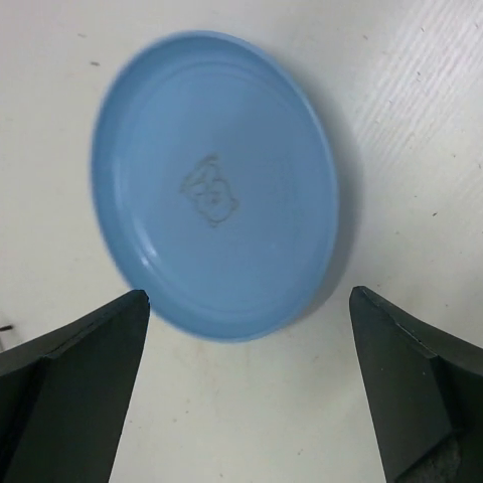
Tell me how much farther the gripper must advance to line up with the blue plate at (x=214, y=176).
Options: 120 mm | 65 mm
120 mm
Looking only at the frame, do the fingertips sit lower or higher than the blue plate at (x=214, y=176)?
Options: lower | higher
lower
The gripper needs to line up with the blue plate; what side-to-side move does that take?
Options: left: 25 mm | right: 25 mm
left: 25 mm
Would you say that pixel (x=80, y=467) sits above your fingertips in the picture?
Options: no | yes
no
